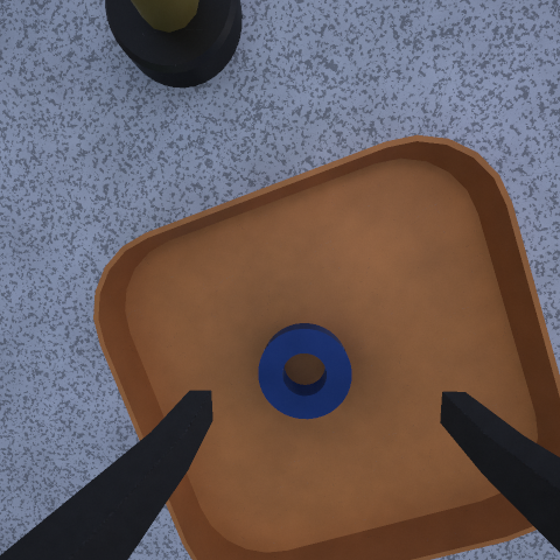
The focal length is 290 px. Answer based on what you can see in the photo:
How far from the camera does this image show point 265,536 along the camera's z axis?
0.238 m

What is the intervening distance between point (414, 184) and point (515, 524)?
0.828 ft

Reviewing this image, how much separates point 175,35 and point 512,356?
328mm

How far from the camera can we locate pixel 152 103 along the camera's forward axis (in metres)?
0.225

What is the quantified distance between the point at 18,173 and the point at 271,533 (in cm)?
35.9

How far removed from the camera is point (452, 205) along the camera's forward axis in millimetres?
207

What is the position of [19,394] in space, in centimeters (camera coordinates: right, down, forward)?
(-22.4, 9.9, 25.3)

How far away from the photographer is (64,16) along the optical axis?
22.7cm

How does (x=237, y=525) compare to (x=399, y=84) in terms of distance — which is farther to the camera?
(x=237, y=525)

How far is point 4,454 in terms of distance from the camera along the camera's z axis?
0.848 feet

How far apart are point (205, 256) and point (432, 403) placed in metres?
0.209

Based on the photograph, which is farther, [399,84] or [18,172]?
[18,172]

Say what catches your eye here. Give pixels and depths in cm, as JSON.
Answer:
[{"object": "tray", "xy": [408, 335], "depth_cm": 21.6}]

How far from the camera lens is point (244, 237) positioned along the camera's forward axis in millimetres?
223

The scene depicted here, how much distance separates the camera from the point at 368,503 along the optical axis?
22.8cm

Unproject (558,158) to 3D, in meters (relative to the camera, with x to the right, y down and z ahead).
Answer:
(0.196, -0.086, 0.202)

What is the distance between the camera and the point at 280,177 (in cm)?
22.0
